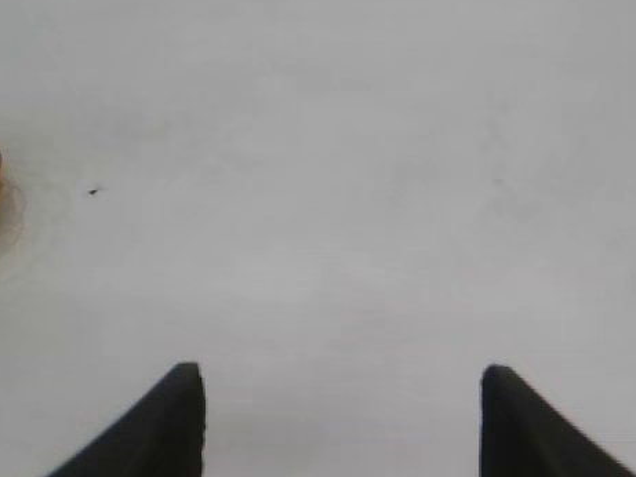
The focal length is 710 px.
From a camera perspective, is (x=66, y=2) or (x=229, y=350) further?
(x=66, y=2)

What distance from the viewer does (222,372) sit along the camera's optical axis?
0.367m

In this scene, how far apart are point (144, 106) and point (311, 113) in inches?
4.65

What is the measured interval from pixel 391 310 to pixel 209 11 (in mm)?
323

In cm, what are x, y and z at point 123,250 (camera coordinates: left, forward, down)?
(11.4, 42.1, 0.7)

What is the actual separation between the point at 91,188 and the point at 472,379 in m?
0.263

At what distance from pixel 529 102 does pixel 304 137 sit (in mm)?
160

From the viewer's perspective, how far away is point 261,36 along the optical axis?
1.819 feet

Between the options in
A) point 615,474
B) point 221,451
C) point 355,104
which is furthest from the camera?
point 355,104

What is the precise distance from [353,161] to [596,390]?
0.204m

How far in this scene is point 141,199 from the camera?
44.7 centimetres

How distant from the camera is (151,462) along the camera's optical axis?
92 mm

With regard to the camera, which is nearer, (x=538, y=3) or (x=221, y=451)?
(x=221, y=451)

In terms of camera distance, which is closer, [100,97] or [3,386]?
[3,386]

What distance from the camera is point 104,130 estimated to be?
490 millimetres

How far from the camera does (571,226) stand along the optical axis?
419 millimetres

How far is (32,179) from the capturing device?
1.512 feet

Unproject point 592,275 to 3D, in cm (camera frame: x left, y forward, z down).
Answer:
(-15.5, 39.6, 2.1)

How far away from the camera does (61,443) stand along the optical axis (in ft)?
1.139

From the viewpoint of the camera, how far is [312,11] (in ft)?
1.886

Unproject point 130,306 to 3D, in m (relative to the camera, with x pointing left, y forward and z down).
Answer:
(0.103, 0.395, 0.038)

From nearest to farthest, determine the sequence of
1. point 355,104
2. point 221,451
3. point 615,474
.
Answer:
point 615,474 → point 221,451 → point 355,104

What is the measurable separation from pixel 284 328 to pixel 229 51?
25.7 cm
